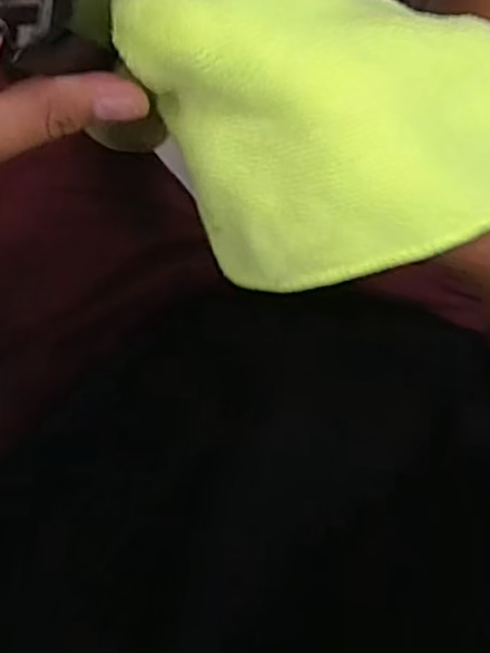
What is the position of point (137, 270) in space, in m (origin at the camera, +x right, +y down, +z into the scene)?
(-0.070, -0.038, 0.468)

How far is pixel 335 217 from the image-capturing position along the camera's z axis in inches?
9.40

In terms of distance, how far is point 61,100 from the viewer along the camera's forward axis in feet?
0.711

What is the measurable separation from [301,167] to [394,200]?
0.107 feet

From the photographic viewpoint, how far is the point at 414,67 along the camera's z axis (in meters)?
0.223

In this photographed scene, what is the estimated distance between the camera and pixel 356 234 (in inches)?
9.51

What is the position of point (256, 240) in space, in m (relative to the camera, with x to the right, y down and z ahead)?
(0.004, -0.031, 0.255)

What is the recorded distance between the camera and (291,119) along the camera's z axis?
0.221 metres

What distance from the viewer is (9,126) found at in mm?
215

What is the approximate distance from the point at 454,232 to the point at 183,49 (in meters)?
0.110

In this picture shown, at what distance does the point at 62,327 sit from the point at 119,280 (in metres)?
0.047

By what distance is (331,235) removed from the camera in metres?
0.243

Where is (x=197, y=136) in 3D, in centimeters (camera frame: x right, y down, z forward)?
(-1.6, -6.6, 24.1)

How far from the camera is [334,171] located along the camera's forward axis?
0.229 m

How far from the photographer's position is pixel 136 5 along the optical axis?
20.4 cm

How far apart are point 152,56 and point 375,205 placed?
0.087 meters

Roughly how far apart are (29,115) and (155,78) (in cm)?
4.1
